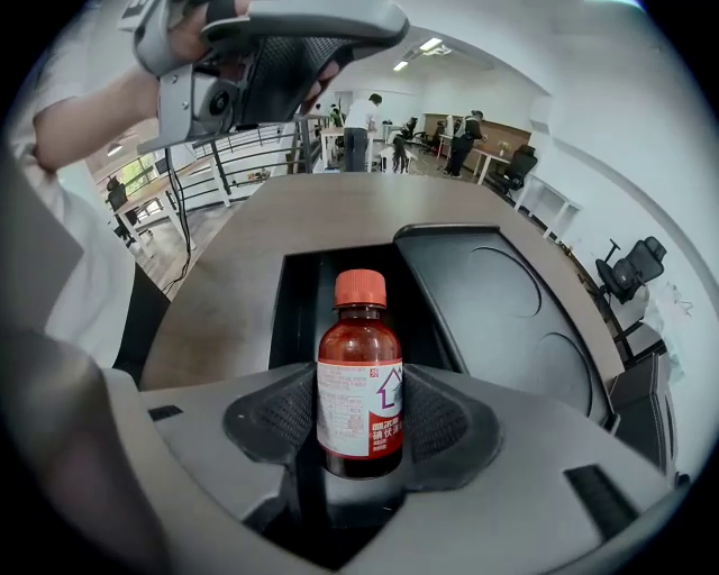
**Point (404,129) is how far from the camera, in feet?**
around 18.1 ft

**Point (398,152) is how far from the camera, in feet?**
around 7.4 ft

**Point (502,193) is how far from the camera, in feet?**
around 9.2 ft

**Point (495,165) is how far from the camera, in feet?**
around 8.5 ft

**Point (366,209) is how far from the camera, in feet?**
around 1.1 ft

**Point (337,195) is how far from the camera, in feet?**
around 1.3 ft

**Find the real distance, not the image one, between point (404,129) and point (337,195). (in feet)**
around 26.9 ft

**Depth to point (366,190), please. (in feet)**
around 1.4 ft

